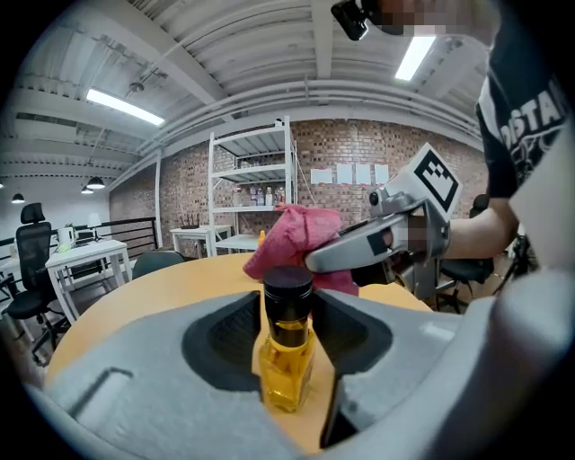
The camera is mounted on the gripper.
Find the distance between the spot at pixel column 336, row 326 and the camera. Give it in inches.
2.8
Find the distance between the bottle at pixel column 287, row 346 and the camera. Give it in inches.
3.5
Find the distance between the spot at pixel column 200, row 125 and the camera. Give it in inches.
78.2
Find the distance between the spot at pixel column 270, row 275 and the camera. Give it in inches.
3.2
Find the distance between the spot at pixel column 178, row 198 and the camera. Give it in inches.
92.5
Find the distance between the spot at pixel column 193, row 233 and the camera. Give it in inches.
63.9
